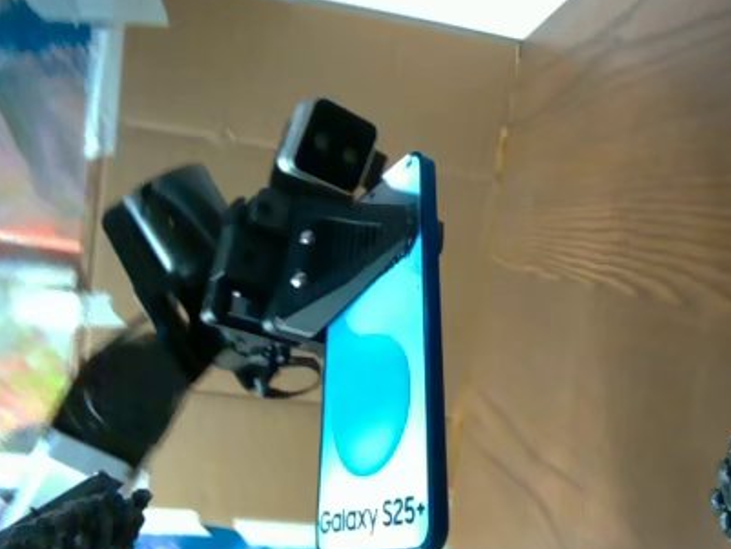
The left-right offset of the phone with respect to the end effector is 0.006 m to the left.
